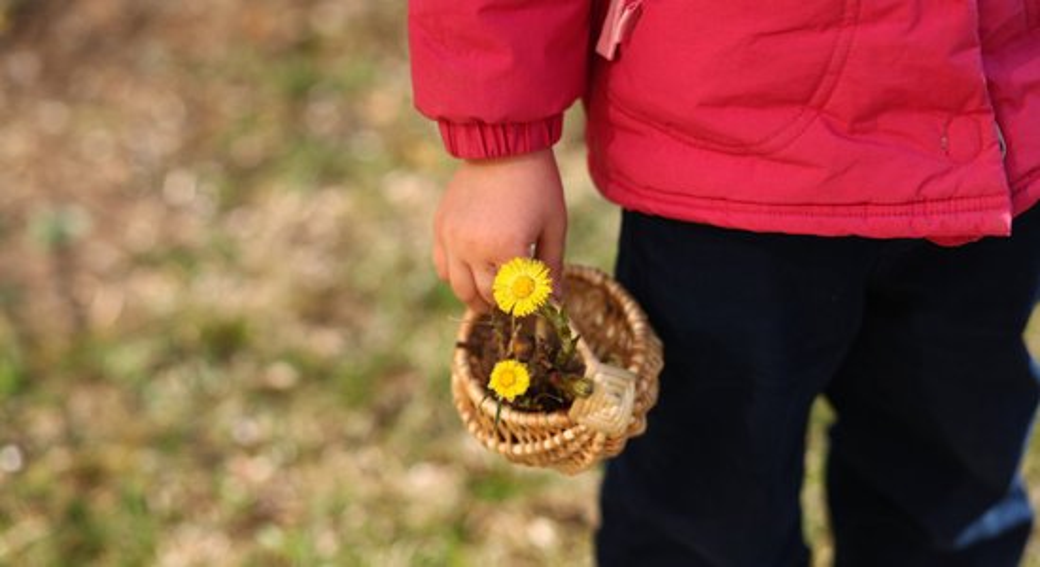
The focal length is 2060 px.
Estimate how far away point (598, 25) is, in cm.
111.9
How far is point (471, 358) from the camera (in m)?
1.179
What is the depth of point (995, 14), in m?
1.055
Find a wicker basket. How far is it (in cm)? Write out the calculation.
Pixel: (587, 414)
Edge pixels: (492, 450), (647, 324)
Size in the image = √((647 - 492)² + (450 - 324)²) = 200 px
Physical size ≈ 10.9 cm
Distance from the camera = focal length × physical size / size in the image = 2060 × 10.9 / 200 = 112.3 cm
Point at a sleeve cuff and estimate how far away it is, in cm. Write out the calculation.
Pixel: (500, 137)
Edge pixels: (445, 142), (562, 131)
Size in the image = √((562 - 445)² + (142 - 131)²) = 118 px
Physical size ≈ 6.2 cm
Distance from the camera = focal length × physical size / size in the image = 2060 × 6.2 / 118 = 108.2 cm
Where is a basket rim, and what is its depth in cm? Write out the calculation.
Pixel: (562, 414)
Edge pixels: (466, 390), (641, 309)
Size in the image = √((641 - 466)² + (390 - 309)²) = 193 px
Physical size ≈ 10.7 cm
Distance from the camera = focal length × physical size / size in the image = 2060 × 10.7 / 193 = 114.2 cm
